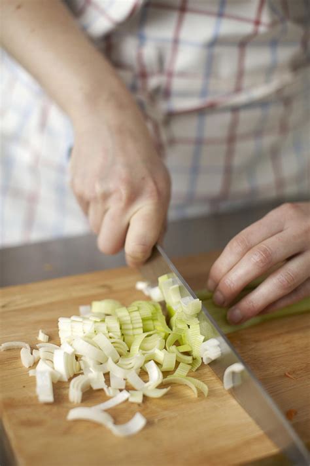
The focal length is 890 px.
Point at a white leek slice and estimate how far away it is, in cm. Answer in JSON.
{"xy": [90, 415], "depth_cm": 50.3}
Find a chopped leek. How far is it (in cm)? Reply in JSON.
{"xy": [113, 401], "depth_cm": 51.9}
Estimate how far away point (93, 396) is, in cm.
52.6
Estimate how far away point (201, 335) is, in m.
0.555
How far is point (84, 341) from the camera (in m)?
0.548
